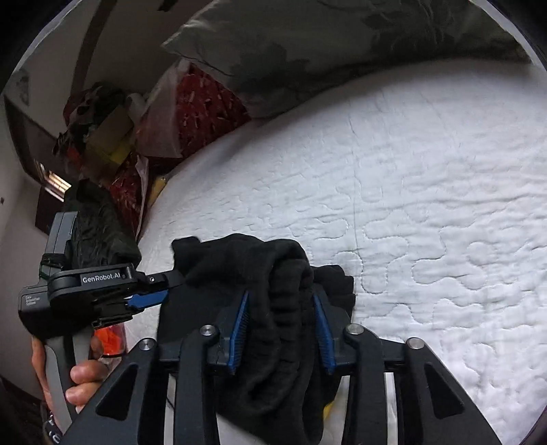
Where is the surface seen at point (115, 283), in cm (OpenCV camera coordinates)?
(-14.0, 4.2, 13.7)

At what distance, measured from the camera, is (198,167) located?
0.46 metres

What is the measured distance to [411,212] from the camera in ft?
0.42

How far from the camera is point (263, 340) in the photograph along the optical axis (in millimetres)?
96

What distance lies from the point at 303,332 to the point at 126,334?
0.50 metres

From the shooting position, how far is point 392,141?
0.537 ft

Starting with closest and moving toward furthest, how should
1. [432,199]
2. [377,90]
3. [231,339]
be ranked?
[231,339] → [432,199] → [377,90]

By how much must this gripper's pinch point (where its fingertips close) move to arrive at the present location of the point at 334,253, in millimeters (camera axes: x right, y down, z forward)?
(40, -22, 22)

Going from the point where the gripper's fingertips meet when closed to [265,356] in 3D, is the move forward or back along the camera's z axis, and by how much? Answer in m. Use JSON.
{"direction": "back", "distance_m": 0.037}

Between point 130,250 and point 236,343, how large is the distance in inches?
20.42

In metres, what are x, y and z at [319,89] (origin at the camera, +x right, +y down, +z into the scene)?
(0.070, -0.246, 0.292)

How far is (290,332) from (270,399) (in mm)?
38

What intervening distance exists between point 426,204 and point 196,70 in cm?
54.3

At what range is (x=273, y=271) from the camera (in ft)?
0.38

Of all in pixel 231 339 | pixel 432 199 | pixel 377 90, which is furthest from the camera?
pixel 377 90

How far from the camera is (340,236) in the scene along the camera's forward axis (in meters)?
0.15

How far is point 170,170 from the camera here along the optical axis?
0.65m

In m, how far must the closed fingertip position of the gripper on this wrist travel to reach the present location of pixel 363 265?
0.06

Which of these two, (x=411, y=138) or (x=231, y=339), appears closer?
(x=231, y=339)

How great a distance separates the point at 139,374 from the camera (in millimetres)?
48

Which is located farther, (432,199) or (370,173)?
(370,173)

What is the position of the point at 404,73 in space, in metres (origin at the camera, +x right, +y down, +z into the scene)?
(0.182, -0.231, 0.195)

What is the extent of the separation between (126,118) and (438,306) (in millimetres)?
1078

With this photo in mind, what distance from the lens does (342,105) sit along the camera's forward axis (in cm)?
23.6

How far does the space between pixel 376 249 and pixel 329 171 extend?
3.76 inches

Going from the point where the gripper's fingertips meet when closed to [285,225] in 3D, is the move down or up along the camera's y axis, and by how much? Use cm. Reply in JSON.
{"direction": "up", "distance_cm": 4.5}

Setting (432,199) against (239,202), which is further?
(239,202)
